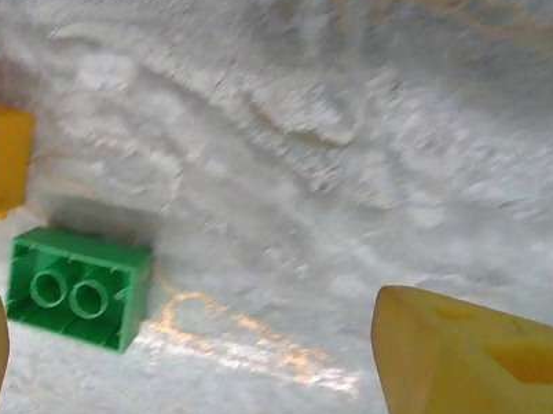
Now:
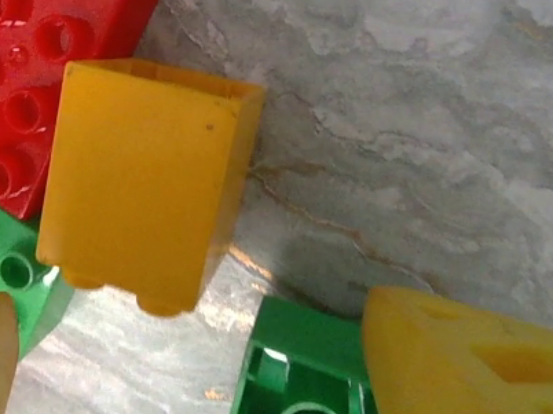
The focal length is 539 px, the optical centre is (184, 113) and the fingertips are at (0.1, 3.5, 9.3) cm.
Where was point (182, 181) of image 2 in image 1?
out of view
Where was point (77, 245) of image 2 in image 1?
out of view
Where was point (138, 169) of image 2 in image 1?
out of view
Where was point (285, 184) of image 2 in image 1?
[49, 164]
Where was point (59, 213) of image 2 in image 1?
out of view
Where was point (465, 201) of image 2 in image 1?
[134, 165]
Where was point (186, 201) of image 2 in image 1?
out of view
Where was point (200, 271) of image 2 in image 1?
out of view
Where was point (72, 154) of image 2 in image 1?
out of view
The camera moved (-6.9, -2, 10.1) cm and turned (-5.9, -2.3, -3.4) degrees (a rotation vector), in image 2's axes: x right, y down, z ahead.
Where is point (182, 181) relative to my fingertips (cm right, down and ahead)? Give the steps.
Match in image 1: out of view, so can't triangulate
Depth ≈ 9.1 cm
Right of the camera = (x − centre x) × depth / focal length = (182 − 184) × 9.1 / 539 = 0.0 cm
Down from the camera = (y − centre y) × depth / focal length = (181 − 113) × 9.1 / 539 = 1.1 cm
Offset = (right, down, depth) − fingertips = (0.0, 1.1, 9.1) − (0.1, 3.5, 9.3) = (-0.1, -2.4, -0.2) cm
Between the fingers? no
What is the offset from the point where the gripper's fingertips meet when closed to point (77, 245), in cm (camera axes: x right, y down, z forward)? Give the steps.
Match in image 1: out of view, so can't triangulate
Depth ≈ 9.8 cm
Right of the camera = (x − centre x) × depth / focal length = (77 − 184) × 9.8 / 539 = -1.9 cm
Down from the camera = (y − centre y) × depth / focal length = (245 − 113) × 9.8 / 539 = 2.4 cm
Offset = (right, down, depth) − fingertips = (-1.9, 2.4, 9.8) − (0.1, 3.5, 9.3) = (-2.0, -1.1, 0.5) cm
Between the fingers? maybe
